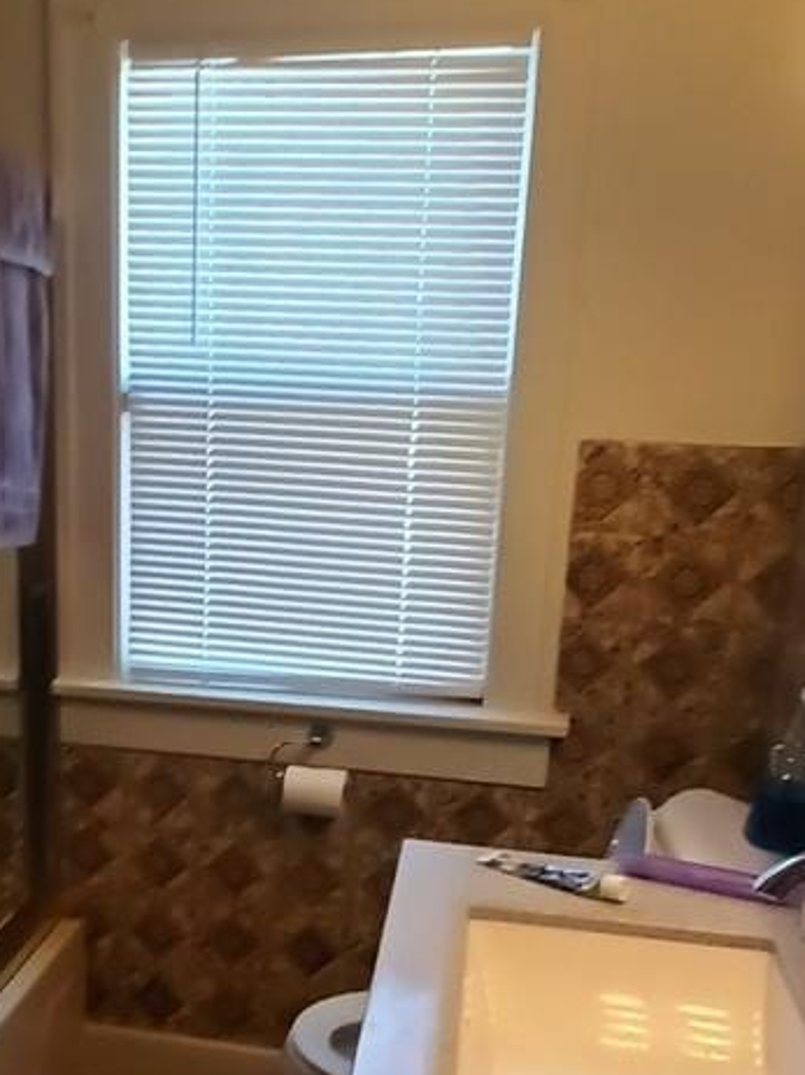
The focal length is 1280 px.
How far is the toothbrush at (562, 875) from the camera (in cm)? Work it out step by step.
Edge pixels: (483, 866), (627, 887)
Actual size parallel to the image plane: about 17.9 cm
Size in pixels = sqrt((627 - 483)^2 + (887 - 866)^2) = 146 px
Depth = focal length * actual size / size in pixels = 1280 * 17.9 / 146 = 156.9 cm
